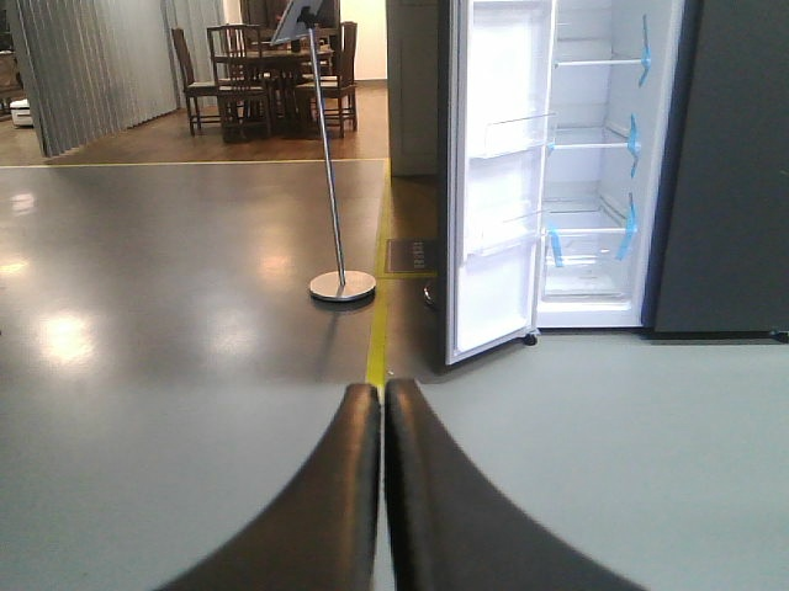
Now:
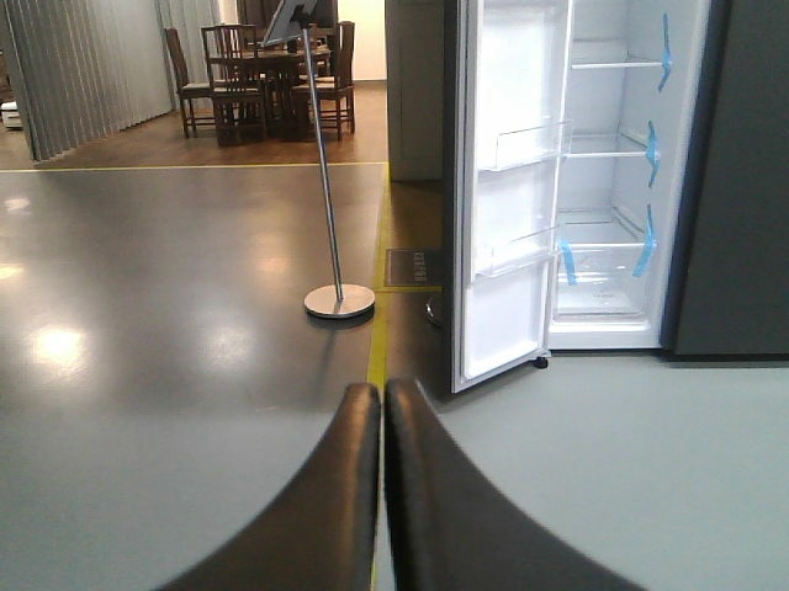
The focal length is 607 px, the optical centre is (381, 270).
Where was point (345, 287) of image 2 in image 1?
[348, 273]
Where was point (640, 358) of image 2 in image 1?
[623, 337]
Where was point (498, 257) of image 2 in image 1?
[488, 238]
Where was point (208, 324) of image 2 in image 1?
[218, 307]
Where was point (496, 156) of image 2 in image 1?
[485, 145]
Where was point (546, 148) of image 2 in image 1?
[533, 138]
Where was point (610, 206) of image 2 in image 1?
[597, 195]
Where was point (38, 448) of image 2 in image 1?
[64, 415]
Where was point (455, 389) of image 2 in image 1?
[449, 361]
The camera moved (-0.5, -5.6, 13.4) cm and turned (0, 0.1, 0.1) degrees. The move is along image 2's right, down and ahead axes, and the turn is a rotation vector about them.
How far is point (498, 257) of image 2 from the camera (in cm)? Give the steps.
In image 1: (488, 238)
Lens distortion: small
Corrected for the turn = (488, 238) rotated by (0, -0.1, -0.1) degrees = (487, 238)
Shift in y = 238 - 257 = -19 px
Pixels from centre = 238 - 270 = -32 px
Depth = (focal length × move down - pixels from centre × move ahead) / shift = (607 × (-5.6) - (-32) × 13.4) / (-19) = (-3399.2 - (-428.8)) / (-19) = -2970.4 / (-19) = 156.3 cm
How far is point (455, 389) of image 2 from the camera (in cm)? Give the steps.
In image 1: (449, 361)
Lens distortion: small
Corrected for the turn = (449, 361) rotated by (0, -0.1, -0.1) degrees = (448, 361)
Shift in y = 361 - 389 = -28 px
Pixels from centre = 361 - 270 = 91 px
Depth = (focal length × move down - pixels from centre × move ahead) / shift = (607 × (-5.6) - 91 × 13.4) / (-28) = (-3399.2 - 1219.4) / (-28) = -4618.6 / (-28) = 165.0 cm
